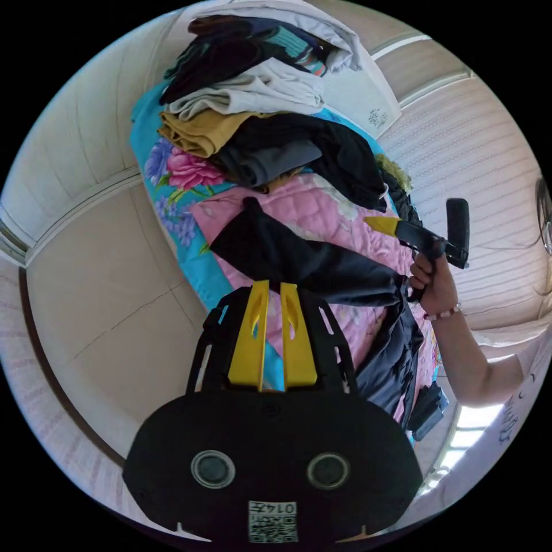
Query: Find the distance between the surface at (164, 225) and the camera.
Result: Roughly 0.351 m.
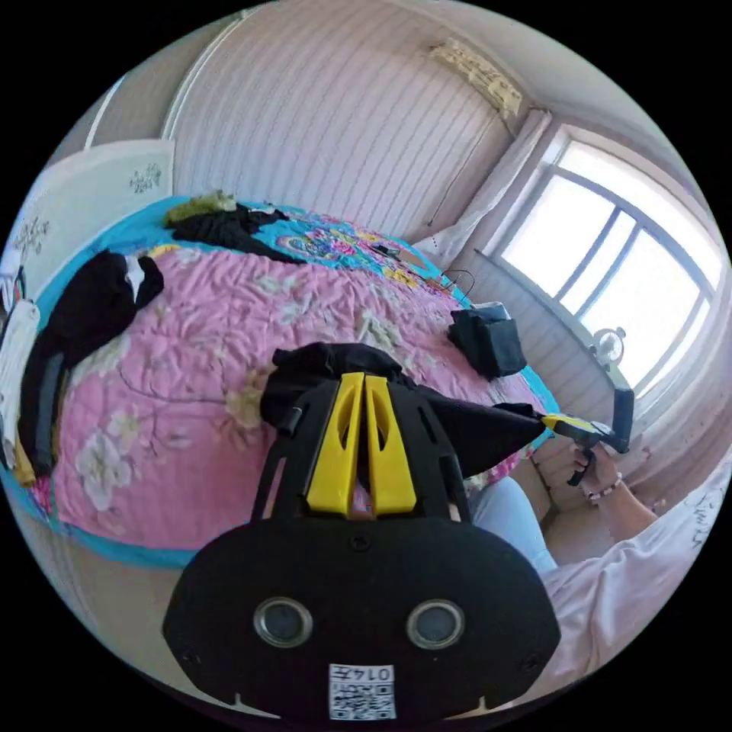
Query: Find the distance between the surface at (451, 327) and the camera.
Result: Roughly 1.169 m.
